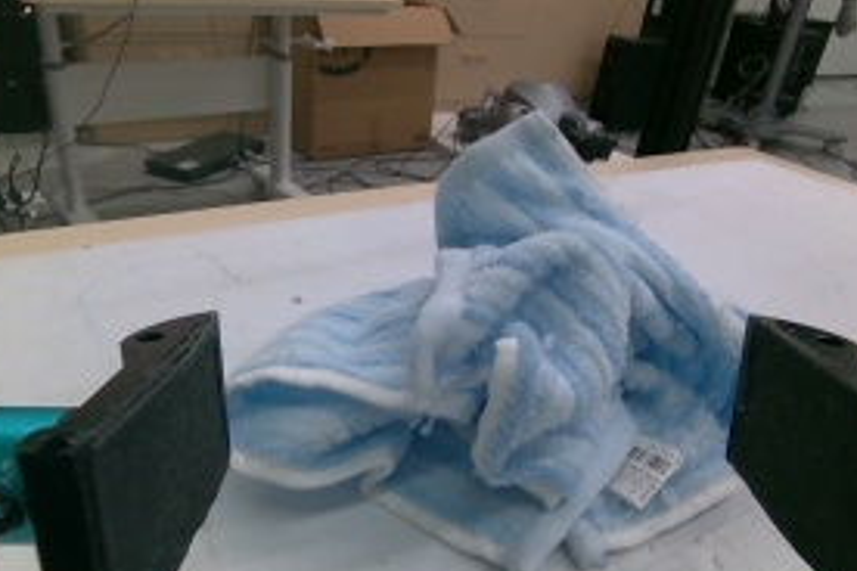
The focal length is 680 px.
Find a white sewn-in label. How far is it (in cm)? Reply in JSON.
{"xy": [653, 463], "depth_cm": 23.3}
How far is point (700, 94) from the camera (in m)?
1.416
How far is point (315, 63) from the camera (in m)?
2.296
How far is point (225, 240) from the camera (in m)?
0.382
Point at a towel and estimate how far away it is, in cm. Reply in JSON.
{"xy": [507, 389], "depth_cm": 18.9}
